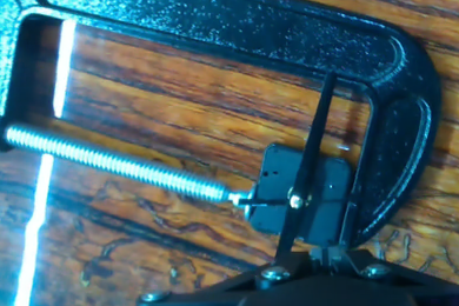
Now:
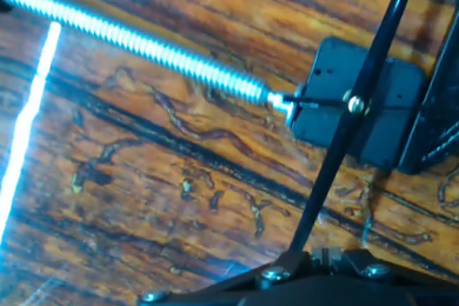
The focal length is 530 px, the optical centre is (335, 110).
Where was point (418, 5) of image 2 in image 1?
[342, 105]
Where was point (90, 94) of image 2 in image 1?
[86, 206]
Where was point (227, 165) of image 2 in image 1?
[205, 252]
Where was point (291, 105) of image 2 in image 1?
[246, 206]
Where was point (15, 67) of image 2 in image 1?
[22, 189]
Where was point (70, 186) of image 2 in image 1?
[79, 281]
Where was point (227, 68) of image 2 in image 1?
[193, 177]
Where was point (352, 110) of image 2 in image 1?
[294, 205]
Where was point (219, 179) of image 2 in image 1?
[200, 264]
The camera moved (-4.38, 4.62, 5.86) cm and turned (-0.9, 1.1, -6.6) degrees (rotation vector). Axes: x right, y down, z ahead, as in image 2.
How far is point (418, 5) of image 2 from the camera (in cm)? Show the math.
Same point in image 1: (342, 105)
Lens distortion: small
With the camera's turn undone = (342, 105) rotated by (0.9, -1.1, 6.6) degrees = (333, 97)
Shift in y = 97 - 5 = 92 px
Pixels from centre = 97 - 110 = -13 px
Depth = (focal length × move down - pixels from centre × move ahead) / shift = (530 × 4.62 - (-13) × 5.86) / 92 = (2448.6 - (-76.18)) / 92 = 2524.78 / 92 = 27.4 cm
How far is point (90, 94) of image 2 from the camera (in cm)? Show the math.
Same point in image 1: (86, 206)
Lens distortion: small
With the camera's turn undone = (86, 206) rotated by (0.9, -1.1, 6.6) degrees = (65, 168)
Shift in y = 168 - 94 = 74 px
Pixels from centre = 168 - 110 = 58 px
Depth = (focal length × move down - pixels from centre × move ahead) / shift = (530 × 4.62 - 58 × 5.86) / 74 = (2448.6 - 339.88) / 74 = 2108.72 / 74 = 28.5 cm
